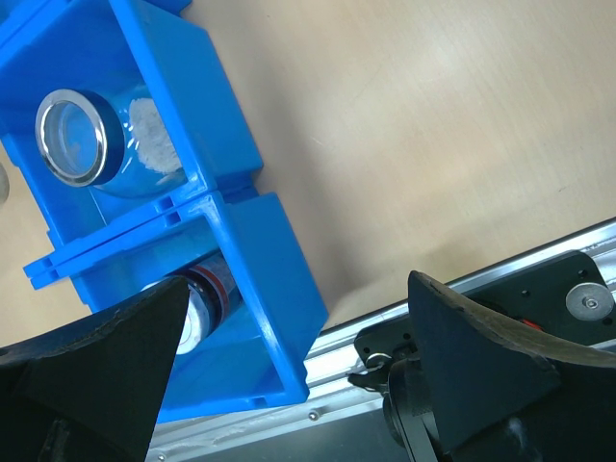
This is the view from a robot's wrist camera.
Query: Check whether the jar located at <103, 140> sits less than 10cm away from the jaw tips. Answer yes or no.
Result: No.
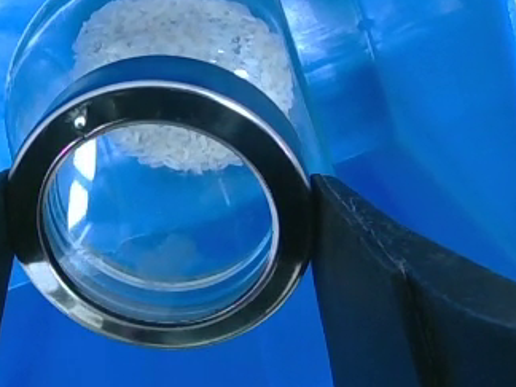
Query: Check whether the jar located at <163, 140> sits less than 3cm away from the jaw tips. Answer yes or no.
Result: Yes.
